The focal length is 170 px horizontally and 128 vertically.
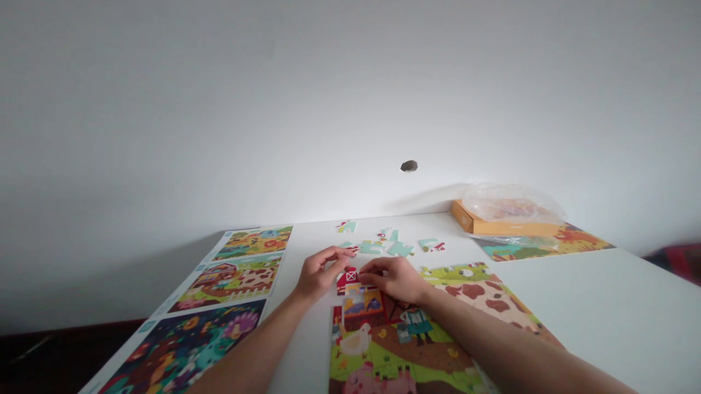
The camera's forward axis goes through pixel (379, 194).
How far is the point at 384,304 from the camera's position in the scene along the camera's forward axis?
0.286 meters

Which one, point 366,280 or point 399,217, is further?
point 399,217

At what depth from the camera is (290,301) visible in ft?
0.818

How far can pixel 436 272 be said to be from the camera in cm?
34.3

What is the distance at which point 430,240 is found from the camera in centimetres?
43.2

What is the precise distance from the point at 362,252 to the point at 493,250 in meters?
0.302

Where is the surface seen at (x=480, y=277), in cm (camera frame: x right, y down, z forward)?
(19.5, 21.3, 33.1)

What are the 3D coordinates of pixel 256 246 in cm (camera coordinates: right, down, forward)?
(-30.2, 16.9, 41.5)

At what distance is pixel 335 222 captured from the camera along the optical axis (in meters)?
0.507

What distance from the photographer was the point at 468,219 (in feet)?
1.444

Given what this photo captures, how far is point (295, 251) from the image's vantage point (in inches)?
15.88

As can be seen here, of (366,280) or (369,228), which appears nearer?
(366,280)

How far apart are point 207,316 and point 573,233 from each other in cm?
81.2

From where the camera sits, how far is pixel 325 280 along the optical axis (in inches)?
10.06

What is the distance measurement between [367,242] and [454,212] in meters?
0.287

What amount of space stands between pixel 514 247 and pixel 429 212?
23.1 centimetres

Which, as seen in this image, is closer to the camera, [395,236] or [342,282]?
[342,282]

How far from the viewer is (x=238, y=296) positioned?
30.2 centimetres

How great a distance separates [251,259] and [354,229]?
0.246 m

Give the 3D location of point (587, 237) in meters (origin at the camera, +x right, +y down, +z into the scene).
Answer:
(0.519, 0.144, 0.425)

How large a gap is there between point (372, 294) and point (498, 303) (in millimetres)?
212
